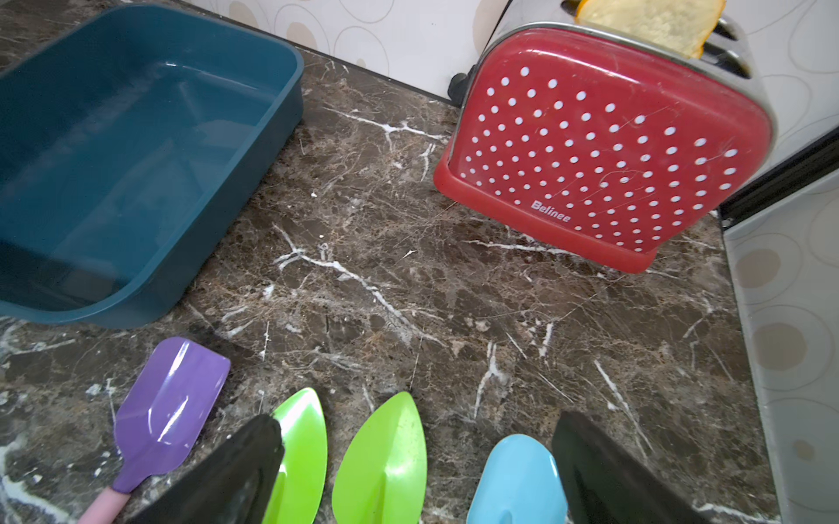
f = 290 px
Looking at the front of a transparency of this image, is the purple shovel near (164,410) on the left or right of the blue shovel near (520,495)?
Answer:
left
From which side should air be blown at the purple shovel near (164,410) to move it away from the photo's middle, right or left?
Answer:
right
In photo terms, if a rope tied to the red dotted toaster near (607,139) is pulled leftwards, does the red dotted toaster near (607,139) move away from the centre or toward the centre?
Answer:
toward the centre
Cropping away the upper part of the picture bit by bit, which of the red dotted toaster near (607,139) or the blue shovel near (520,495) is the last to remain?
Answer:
the blue shovel
